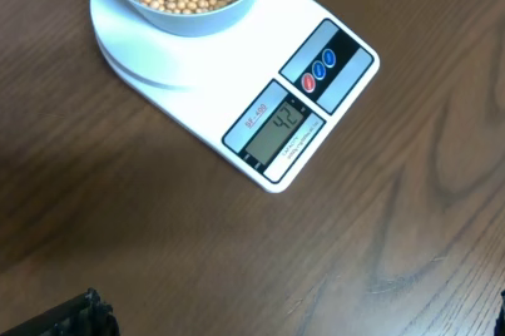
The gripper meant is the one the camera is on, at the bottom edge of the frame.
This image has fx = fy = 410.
1. Determine whether the gripper is lined up with the scale near [258, 84] to a tolerance of 2cm.
Nope.
2. How deep is the bowl near [194, 25] relative to the fingertips, in the gripper's pointing direction? (in cm) Leave out the unit.
22.3
3. With a tolerance of 4cm, is the gripper pointed at the bowl near [194, 25]?
Nope.
4. How far ahead, along the approach direction, is the scale near [258, 84] from the gripper fingers? (in cm) Leave out the unit.
25.1
